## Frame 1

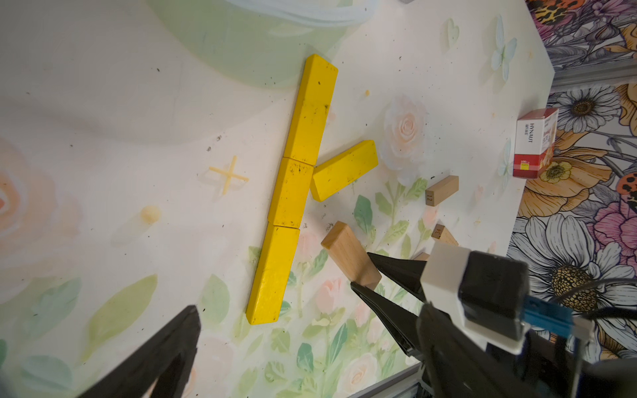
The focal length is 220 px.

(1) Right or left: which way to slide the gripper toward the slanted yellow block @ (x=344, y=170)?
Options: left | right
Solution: right
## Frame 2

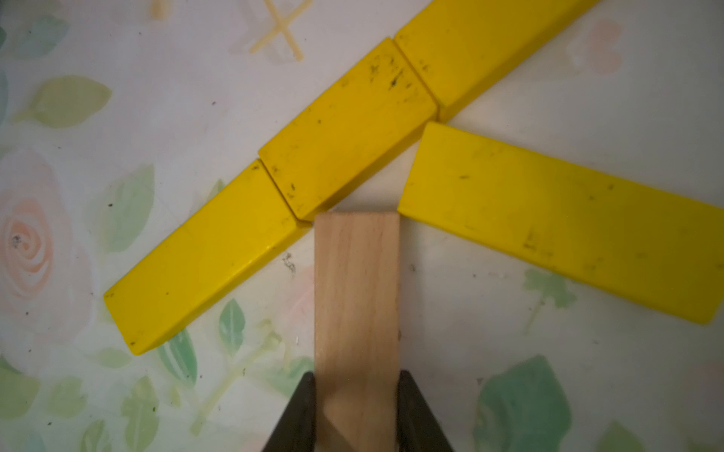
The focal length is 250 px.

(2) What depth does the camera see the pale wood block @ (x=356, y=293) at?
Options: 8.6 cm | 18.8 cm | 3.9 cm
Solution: 8.6 cm
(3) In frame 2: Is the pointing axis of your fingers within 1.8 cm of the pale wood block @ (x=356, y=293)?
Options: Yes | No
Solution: No
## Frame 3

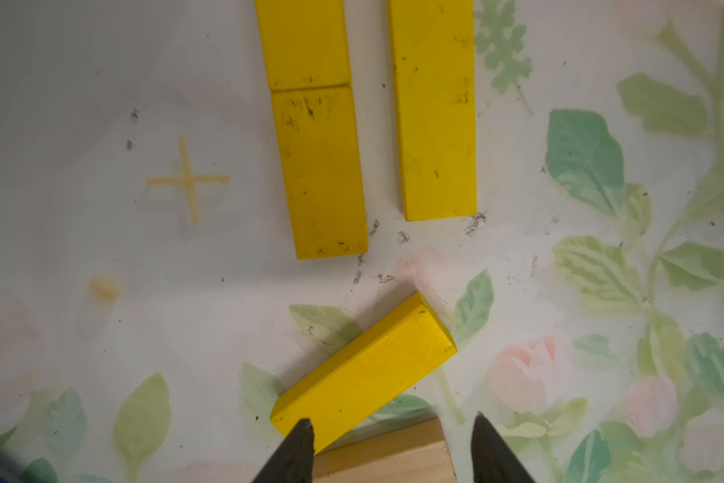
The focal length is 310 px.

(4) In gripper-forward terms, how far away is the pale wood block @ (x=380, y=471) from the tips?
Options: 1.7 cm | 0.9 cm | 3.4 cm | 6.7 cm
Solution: 3.4 cm
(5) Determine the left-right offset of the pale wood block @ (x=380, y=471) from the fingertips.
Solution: left: 0.8 cm
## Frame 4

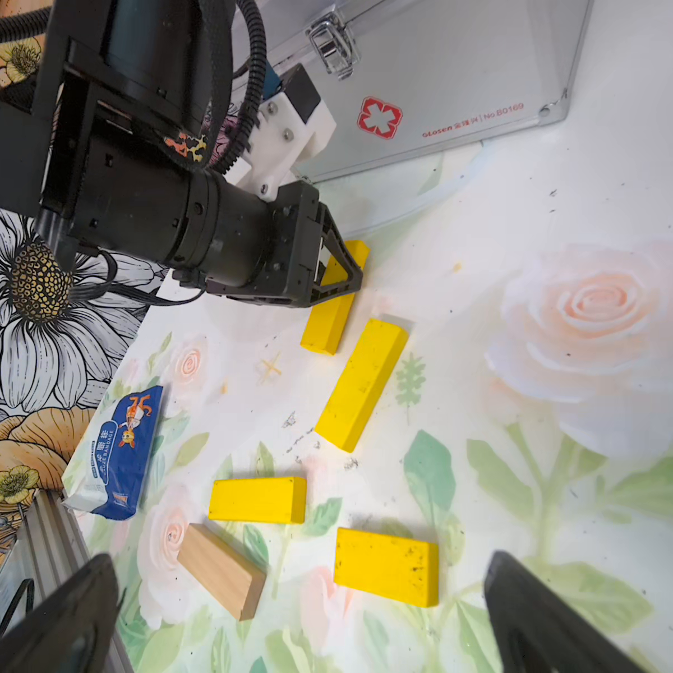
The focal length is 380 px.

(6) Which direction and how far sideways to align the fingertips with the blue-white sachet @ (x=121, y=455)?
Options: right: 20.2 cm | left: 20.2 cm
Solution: left: 20.2 cm
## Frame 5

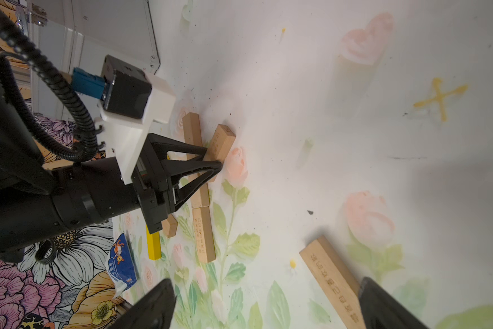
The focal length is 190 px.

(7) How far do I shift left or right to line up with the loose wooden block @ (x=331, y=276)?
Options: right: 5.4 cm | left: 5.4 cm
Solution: right: 5.4 cm
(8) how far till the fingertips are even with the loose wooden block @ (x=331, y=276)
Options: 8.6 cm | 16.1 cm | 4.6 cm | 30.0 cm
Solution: 4.6 cm
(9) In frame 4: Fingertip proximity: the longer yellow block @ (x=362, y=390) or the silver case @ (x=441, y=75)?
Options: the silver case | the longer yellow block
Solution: the longer yellow block
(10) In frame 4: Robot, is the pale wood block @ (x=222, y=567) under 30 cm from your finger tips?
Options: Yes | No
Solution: Yes
